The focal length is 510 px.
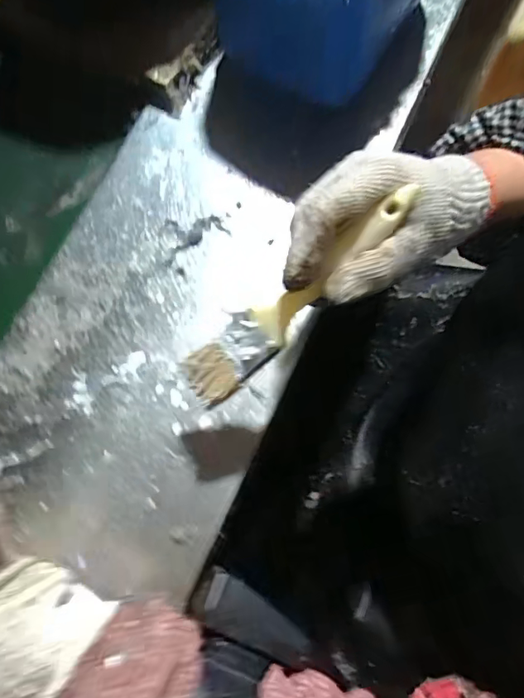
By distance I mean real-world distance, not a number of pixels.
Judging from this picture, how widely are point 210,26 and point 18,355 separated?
13.63 inches

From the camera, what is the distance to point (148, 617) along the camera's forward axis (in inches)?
10.92

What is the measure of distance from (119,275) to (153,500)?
18.1 centimetres

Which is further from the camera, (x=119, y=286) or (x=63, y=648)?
(x=119, y=286)

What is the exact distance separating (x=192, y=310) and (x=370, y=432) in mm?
275

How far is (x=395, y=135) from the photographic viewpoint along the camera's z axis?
44.9 cm

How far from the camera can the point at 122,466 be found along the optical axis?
37.8 centimetres

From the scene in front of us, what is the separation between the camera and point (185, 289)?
16.33 inches

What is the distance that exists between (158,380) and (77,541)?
0.127 m

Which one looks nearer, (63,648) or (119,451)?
(63,648)

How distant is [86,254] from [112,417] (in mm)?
141

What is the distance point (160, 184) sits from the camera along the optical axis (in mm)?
452

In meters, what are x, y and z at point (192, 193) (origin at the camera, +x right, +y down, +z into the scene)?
(-0.059, -0.131, 0.435)

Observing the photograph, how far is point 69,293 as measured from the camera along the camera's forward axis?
1.370 feet

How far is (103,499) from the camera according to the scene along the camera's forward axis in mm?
372

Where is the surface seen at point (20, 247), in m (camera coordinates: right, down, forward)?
(-0.225, -0.094, 0.480)

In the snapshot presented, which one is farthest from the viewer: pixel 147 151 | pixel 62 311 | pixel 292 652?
pixel 147 151

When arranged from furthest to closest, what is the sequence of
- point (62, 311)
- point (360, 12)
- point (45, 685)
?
point (62, 311)
point (360, 12)
point (45, 685)

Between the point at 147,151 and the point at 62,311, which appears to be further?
the point at 147,151

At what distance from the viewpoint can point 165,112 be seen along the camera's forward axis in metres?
0.472

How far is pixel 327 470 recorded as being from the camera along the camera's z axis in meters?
0.609

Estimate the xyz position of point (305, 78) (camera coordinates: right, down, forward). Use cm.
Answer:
(3.6, -22.9, 43.6)

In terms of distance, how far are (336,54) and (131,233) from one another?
0.215 metres
